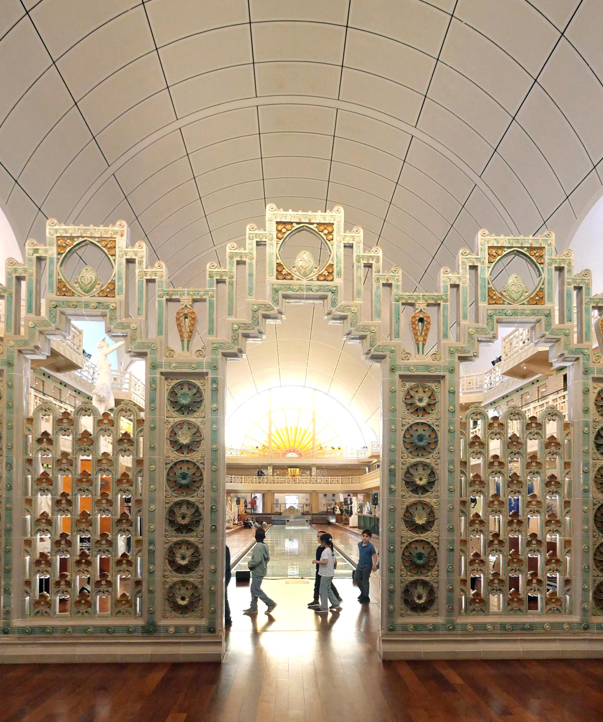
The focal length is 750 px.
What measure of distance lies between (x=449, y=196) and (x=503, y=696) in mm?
14548

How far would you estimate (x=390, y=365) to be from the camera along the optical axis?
34.9 ft

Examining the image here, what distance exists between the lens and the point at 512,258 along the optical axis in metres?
14.7

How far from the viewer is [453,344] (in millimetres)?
10668

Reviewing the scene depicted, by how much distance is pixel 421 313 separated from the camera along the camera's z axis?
10.8 meters

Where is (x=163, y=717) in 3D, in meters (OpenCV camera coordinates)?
(-1.41, 3.66, 7.80)

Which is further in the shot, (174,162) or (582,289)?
(174,162)

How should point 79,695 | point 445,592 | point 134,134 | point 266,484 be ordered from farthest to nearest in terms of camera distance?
point 266,484 > point 134,134 > point 445,592 > point 79,695

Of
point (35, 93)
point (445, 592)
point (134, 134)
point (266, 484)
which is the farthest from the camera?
point (266, 484)

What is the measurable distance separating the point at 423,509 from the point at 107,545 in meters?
4.38

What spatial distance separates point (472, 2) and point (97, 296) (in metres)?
8.97

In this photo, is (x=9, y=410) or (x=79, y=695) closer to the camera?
(x=79, y=695)

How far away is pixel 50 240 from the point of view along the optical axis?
10620mm

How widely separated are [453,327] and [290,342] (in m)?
20.3

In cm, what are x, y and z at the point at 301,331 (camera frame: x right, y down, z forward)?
(3, -168, 4317)

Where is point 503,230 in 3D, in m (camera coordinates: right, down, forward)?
(5.20, -3.35, 19.24)

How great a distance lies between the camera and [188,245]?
25.9 m

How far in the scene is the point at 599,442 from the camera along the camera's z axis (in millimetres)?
10672

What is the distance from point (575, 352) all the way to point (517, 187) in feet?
25.1

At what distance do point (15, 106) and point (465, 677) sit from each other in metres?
12.4

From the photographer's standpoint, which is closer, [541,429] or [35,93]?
[541,429]

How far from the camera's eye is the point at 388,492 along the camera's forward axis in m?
10.5

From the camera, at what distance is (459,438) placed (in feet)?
34.7
